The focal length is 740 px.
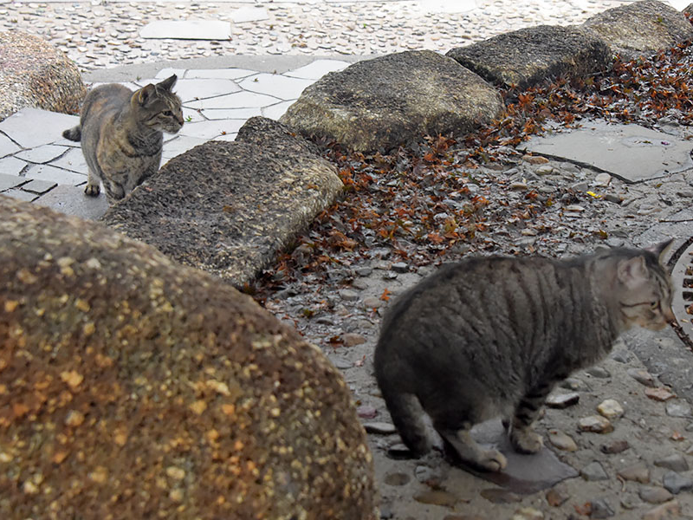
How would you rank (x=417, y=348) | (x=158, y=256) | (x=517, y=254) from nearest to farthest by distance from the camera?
(x=158, y=256)
(x=417, y=348)
(x=517, y=254)

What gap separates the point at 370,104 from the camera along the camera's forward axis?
611 centimetres

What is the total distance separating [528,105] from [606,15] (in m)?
3.02

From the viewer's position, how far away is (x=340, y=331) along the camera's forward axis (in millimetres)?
4009

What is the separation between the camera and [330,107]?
237 inches

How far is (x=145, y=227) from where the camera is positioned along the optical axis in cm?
423

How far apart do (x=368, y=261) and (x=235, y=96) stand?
3991 millimetres

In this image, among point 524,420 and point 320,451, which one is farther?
point 524,420

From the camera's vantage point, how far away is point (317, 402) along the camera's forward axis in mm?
2185

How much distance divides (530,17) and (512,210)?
6.68m

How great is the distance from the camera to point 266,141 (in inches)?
209

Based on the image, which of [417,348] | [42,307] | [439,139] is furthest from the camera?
[439,139]

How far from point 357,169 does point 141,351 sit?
12.8 feet

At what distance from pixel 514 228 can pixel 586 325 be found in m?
2.03

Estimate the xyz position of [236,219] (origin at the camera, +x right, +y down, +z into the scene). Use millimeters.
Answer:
(-672, -245, 4508)

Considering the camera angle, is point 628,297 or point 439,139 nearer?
point 628,297

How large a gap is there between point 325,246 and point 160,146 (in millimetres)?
2088

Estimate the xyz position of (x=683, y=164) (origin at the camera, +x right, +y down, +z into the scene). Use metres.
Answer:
(2.63, -0.75, 5.72)

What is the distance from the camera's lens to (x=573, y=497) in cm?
287

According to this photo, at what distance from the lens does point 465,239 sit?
484 centimetres

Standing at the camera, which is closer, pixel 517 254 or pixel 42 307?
pixel 42 307

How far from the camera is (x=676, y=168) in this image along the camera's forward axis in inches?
223

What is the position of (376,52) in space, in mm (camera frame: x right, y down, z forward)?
(378, -2622, 9323)
